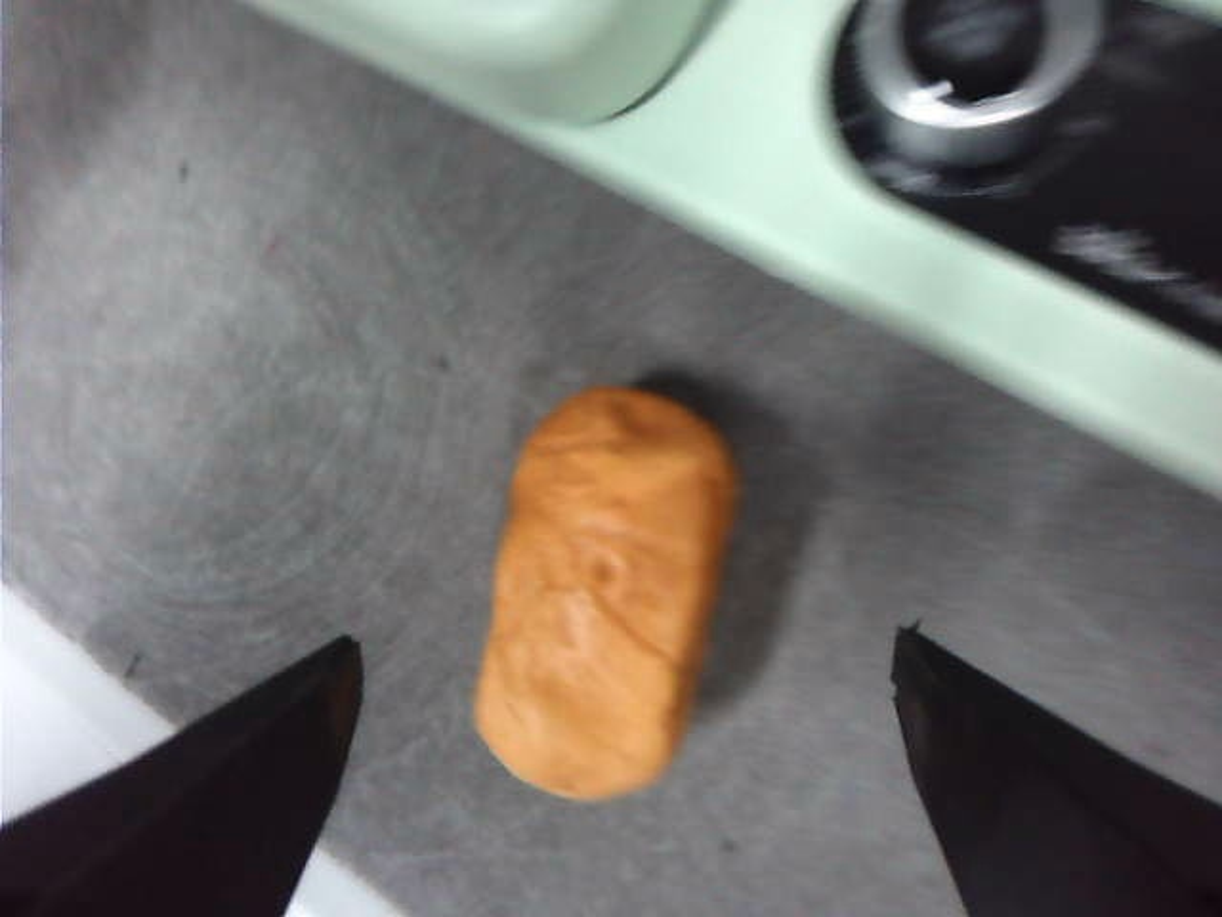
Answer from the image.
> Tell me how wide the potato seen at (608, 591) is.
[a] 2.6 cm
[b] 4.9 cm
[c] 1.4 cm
b
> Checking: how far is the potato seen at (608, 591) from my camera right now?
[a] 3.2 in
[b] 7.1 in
b
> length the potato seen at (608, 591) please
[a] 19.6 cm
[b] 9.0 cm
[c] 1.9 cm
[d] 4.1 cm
b
